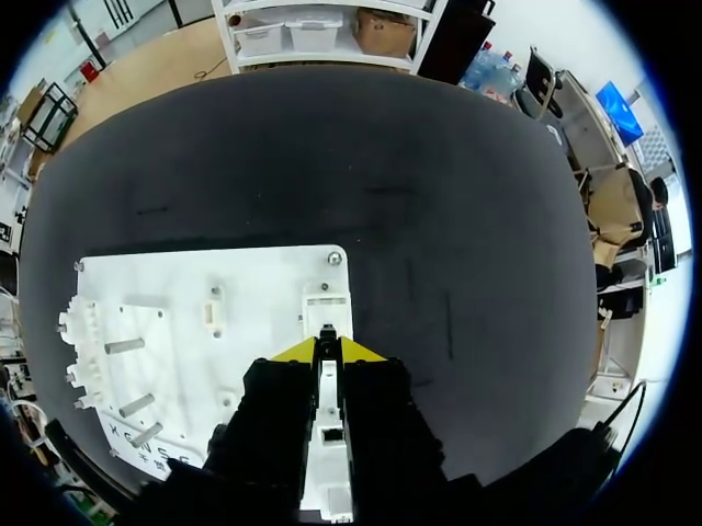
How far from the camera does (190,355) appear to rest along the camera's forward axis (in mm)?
138

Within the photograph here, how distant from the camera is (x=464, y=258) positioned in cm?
17.6

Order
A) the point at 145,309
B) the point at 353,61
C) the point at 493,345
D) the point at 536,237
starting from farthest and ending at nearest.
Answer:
1. the point at 353,61
2. the point at 536,237
3. the point at 493,345
4. the point at 145,309

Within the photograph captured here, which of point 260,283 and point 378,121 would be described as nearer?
point 260,283

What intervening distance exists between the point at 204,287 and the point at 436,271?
17.6cm

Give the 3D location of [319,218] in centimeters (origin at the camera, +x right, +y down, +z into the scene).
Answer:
(-1.4, -2.8, 17.0)

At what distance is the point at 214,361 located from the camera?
0.458 ft

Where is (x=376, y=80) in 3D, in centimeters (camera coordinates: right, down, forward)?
(4.4, -20.2, 20.8)

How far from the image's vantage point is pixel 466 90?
0.225 meters

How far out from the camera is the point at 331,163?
7.09 inches

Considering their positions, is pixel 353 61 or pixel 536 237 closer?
pixel 536 237

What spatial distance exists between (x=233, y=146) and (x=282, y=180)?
0.063 meters

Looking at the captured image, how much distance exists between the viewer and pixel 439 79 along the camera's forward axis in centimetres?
109.8

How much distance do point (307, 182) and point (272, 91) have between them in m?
0.125

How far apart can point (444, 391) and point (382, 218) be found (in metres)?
0.153

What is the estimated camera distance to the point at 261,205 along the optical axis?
0.168 metres

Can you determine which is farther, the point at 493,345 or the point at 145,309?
the point at 493,345

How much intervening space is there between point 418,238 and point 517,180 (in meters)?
0.167

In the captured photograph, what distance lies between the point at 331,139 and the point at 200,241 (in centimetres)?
13.9

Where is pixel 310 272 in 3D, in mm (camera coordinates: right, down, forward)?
(-19, 11, 158)

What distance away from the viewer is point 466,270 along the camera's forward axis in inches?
6.84

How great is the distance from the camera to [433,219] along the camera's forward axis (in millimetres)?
179

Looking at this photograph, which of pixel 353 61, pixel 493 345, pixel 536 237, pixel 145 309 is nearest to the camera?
pixel 145 309
